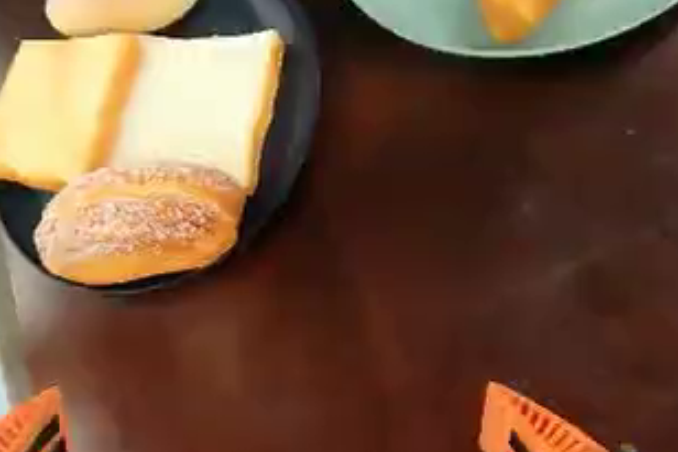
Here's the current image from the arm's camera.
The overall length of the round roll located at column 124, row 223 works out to 5 inches.
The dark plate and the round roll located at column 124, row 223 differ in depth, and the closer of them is the round roll.
